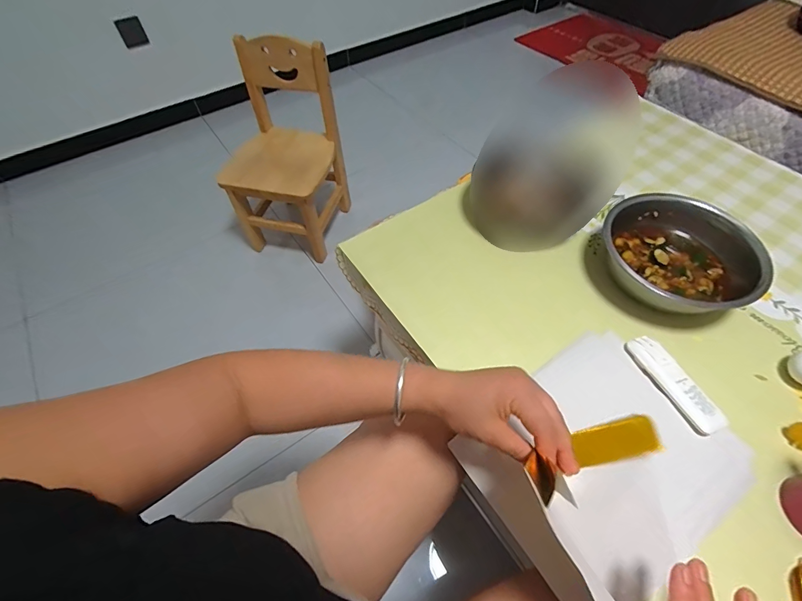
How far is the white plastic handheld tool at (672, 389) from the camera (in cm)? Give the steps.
Opposite edges: (634, 338), (717, 431)
True size parallel to the image plane ≈ 14.8 cm
Size in pixels = √((717 - 634)² + (431 - 338)²) = 125 px
Focal length ≈ 380 px
Depth = focal length · true size / size in pixels = 380 · 14.8 / 125 = 45.0 cm
